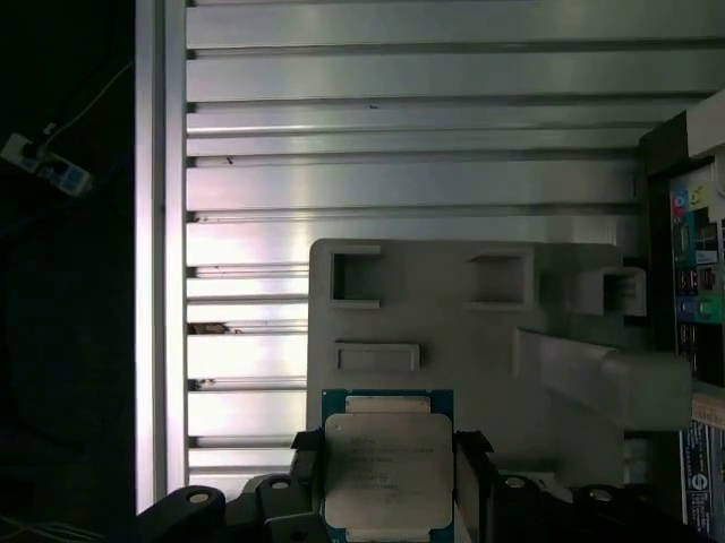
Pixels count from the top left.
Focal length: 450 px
> Quick one: the grey plastic tray near (476, 338) nearer the lens than the cpu near (390, 491)?
A: Yes B: No
B
> distance from camera to the spot at pixel (611, 390)?
A: 17.5 cm B: 30.8 cm
A
> Figure out the depth difference between the spot at pixel (534, 191) and the closer spot at pixel (518, 251)
A: 4.5 cm B: 2.6 cm
A
> How much distance separates the camera from the spot at pixel (19, 474)?
A: 58.1 cm B: 30.4 cm C: 111.1 cm
C
> Report the depth value at the spot at pixel (663, 246).
A: 29.7 cm B: 16.4 cm
A
